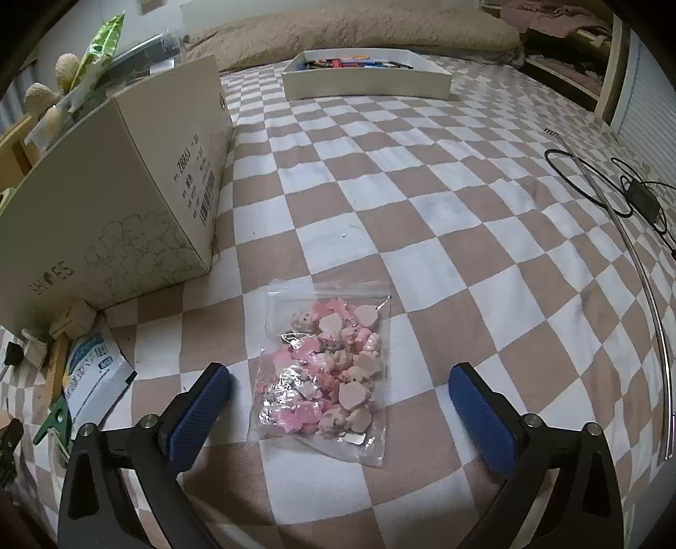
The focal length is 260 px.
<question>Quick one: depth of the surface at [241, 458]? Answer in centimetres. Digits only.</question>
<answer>9</answer>
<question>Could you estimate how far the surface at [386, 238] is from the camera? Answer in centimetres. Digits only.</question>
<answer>15</answer>
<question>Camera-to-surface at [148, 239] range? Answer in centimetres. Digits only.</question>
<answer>11</answer>
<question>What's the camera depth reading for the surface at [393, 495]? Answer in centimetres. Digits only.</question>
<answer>8</answer>
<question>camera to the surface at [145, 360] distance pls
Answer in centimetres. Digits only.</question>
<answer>11</answer>
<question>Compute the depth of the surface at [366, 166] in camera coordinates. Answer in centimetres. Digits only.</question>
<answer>19</answer>
